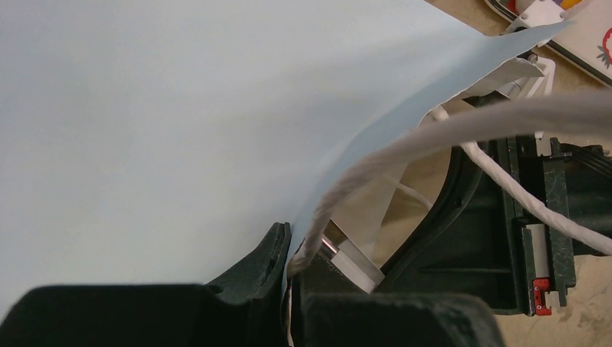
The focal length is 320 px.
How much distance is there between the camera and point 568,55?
321 millimetres

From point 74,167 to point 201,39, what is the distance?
13.5cm

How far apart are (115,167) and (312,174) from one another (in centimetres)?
14.9

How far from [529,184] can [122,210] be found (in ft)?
0.88

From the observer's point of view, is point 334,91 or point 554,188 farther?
point 334,91

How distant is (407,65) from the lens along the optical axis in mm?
245

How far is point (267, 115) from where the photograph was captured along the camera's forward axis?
0.824 feet

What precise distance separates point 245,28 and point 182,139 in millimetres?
102

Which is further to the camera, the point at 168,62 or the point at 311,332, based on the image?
the point at 168,62

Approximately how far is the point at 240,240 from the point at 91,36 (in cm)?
18.8

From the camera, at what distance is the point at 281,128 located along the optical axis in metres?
0.25

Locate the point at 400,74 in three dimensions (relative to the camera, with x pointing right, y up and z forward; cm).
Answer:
(7.4, 7.7, 24.5)

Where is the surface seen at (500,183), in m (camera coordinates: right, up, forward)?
(0.104, -0.005, 0.166)

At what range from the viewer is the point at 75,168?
0.23m

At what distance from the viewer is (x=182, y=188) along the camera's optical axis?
9.50 inches

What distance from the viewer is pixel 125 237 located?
9.19 inches

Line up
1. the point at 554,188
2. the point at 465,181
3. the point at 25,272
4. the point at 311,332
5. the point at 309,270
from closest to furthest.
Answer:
1. the point at 311,332
2. the point at 309,270
3. the point at 554,188
4. the point at 465,181
5. the point at 25,272

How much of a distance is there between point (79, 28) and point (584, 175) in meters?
0.34

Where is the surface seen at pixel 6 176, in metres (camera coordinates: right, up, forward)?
(-0.210, -0.002, 0.221)

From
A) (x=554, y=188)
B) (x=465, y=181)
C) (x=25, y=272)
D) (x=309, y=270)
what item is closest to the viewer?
(x=309, y=270)

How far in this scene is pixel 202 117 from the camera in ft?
0.80

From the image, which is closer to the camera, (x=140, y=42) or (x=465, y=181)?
(x=465, y=181)

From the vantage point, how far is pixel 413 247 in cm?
19.0
